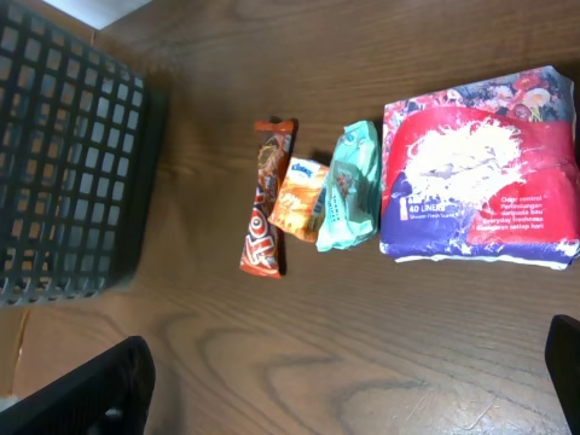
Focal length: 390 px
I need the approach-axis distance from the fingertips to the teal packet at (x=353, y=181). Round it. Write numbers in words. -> Twenty-five centimetres
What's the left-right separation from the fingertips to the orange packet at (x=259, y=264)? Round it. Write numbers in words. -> Left eight centimetres
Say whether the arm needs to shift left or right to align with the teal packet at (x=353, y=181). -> Right
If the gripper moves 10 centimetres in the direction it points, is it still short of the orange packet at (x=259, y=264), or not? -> Yes
